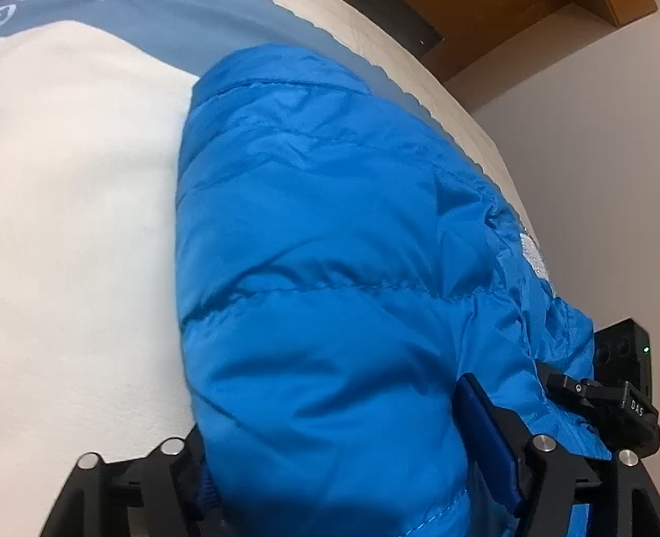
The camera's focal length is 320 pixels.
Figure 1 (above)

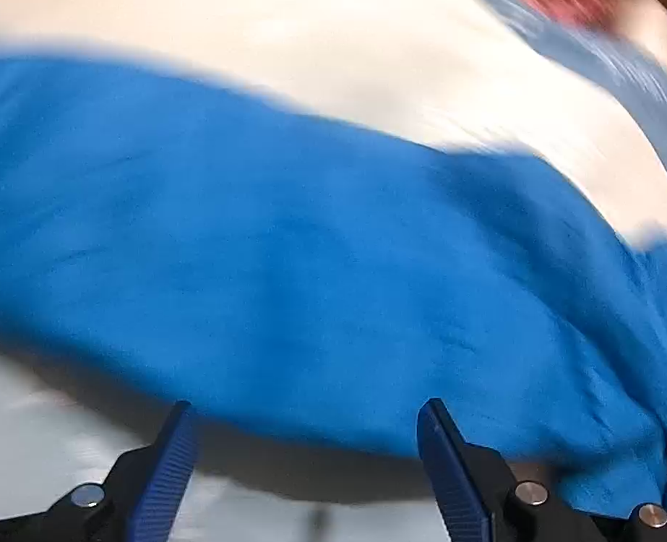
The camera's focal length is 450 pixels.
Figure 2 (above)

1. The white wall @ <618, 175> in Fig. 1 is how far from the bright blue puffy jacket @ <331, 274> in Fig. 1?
~1.5 metres
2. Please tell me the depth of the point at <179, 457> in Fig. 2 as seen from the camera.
~0.1 metres
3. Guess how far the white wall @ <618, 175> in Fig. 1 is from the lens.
~0.9 metres
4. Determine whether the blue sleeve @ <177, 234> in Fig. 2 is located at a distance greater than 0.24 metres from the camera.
No
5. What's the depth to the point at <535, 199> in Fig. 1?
~1.2 metres
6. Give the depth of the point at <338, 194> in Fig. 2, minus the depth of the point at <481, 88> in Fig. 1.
-1.6 metres
